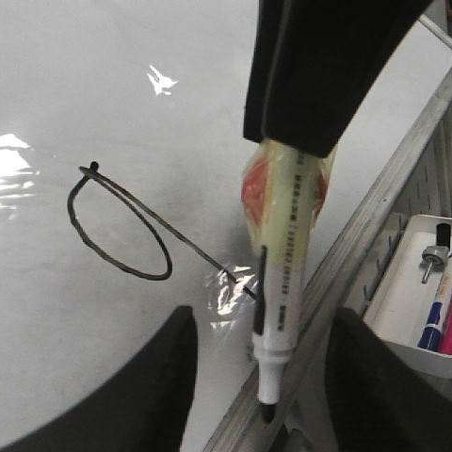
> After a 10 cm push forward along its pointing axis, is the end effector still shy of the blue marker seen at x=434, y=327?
Yes.
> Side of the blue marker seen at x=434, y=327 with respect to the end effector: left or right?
Looks like right.
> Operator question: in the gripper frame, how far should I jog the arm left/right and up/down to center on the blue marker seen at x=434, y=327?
Move the gripper 16.2 cm to the right and 18.2 cm down.
